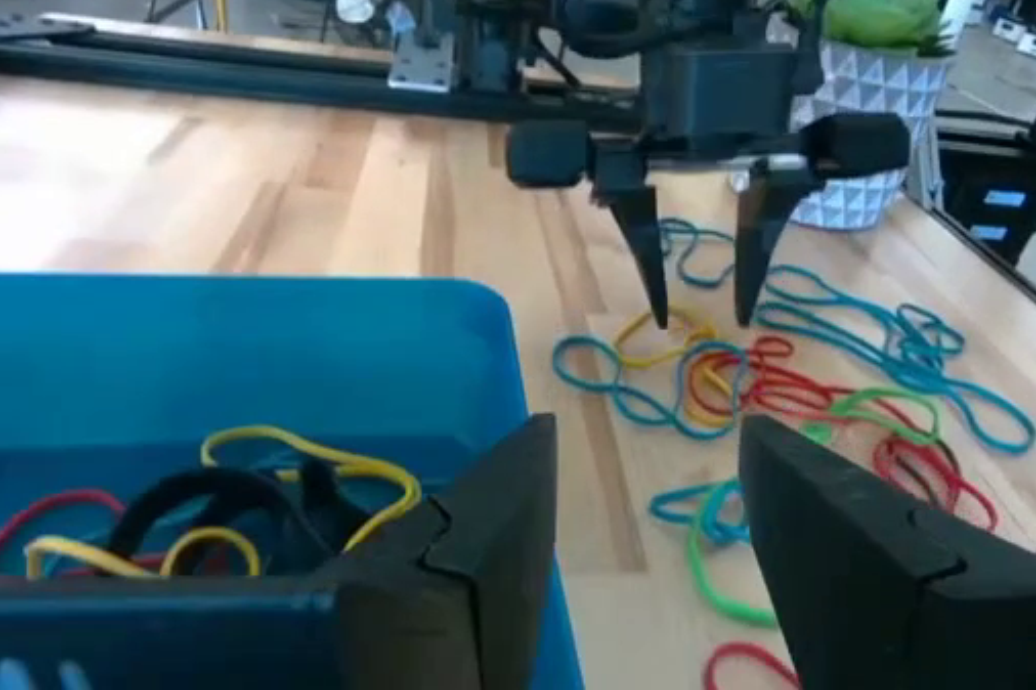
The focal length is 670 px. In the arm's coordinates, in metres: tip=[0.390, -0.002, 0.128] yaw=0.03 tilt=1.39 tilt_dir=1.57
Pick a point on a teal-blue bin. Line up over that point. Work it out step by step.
Teal-blue bin: at (97, 365)
Where the gripper would land: below the image
Error right in the image ≈ -0.167 m
Error up in the image ≈ 0.098 m
Image right, in the arm's axes = (cos(yaw), sin(yaw)) = (cos(0.03), sin(0.03)) = (1.000, 0.030)
Image up, in the arm's axes = (-sin(yaw), cos(yaw)) = (-0.030, 1.000)
Move = error right · image right + error up · image up = -0.167 · (1.000, 0.030) + 0.098 · (-0.030, 1.000) = (-0.170, 0.093) m
Goal = tip + move = (0.390, -0.002) + (-0.170, 0.093) = (0.220, 0.091) m
Length of the move = √((-0.170)² + 0.093²) = 0.194 m
Lined up already (within 0.02 m)? 0.194 ≥ 0.02, so no
